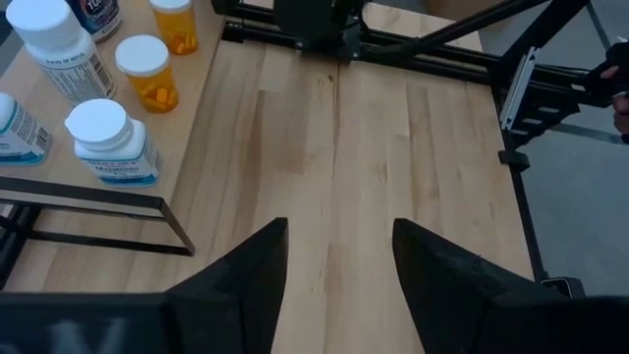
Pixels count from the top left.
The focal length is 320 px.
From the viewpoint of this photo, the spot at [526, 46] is 0.587 meters away.
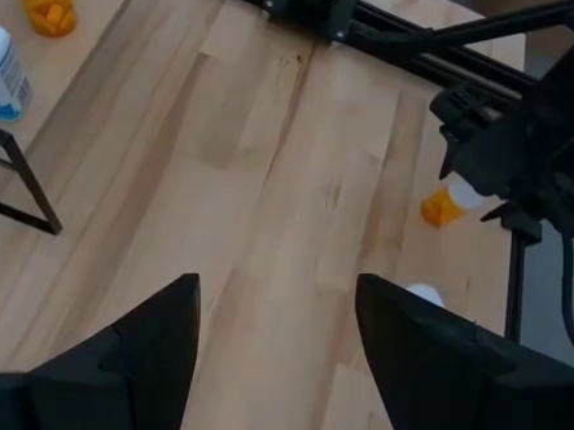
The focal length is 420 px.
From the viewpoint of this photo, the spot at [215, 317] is 0.432 meters away.
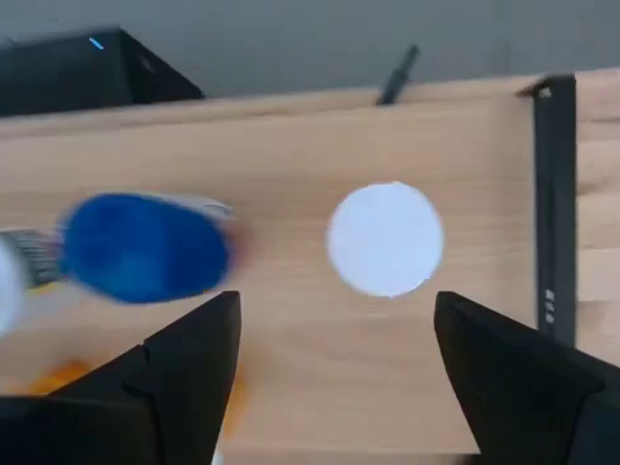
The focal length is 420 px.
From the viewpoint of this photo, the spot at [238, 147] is 0.237 meters away.
